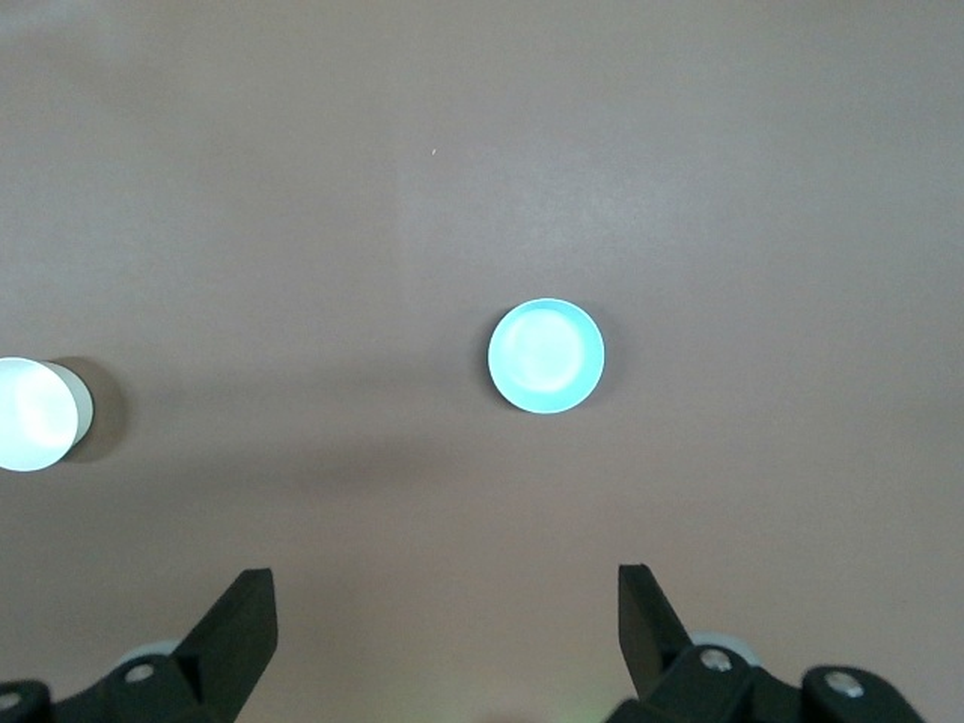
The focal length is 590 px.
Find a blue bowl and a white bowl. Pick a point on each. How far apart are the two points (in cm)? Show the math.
Blue bowl: at (546, 356), depth ~ 64.0 cm
White bowl: at (32, 414), depth ~ 61.0 cm
Difference across the image ~ 54.8 cm
Depth difference = 64.0 - 61.0 = 3.0 cm
Distance = sqrt(difference across the image**2 + depth difference**2) = sqrt(54.8**2 + 3.0**2) = 54.9 cm
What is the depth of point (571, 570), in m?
0.68
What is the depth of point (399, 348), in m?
0.64
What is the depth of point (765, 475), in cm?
66.8
